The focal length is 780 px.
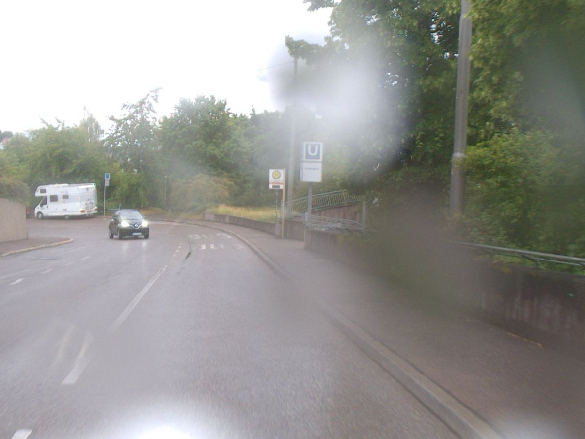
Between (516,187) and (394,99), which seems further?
(394,99)

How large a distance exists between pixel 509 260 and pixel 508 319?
0.83 m

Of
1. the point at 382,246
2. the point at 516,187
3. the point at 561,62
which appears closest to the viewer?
the point at 561,62

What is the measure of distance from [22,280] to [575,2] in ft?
43.9

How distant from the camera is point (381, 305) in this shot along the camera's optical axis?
40.6ft

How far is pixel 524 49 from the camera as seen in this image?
1082 centimetres

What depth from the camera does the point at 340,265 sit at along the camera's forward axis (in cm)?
2096

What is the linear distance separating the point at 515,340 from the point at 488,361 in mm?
1535

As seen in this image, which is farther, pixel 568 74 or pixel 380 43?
pixel 380 43

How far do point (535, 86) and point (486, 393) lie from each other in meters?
6.51

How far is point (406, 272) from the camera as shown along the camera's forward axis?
49.2 feet

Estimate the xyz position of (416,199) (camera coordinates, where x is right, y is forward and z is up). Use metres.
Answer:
(2.89, 18.54, 0.45)

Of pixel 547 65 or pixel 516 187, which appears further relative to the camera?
pixel 516 187

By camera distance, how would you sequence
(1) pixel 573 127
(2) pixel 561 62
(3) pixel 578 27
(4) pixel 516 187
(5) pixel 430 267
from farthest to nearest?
(4) pixel 516 187 > (5) pixel 430 267 > (2) pixel 561 62 > (1) pixel 573 127 > (3) pixel 578 27

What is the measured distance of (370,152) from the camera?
58.6 ft

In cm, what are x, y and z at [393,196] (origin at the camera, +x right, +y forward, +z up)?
(241, 1890, 52)

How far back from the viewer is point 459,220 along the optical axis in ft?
42.1

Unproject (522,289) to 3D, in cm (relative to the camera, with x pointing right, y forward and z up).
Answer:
(281, 981, -82)

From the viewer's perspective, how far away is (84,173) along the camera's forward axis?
7377 cm

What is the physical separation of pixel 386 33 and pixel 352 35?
1.27 meters

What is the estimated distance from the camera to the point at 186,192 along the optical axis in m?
65.8

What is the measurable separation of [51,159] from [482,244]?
222 ft

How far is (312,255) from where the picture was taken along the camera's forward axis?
25.5 metres
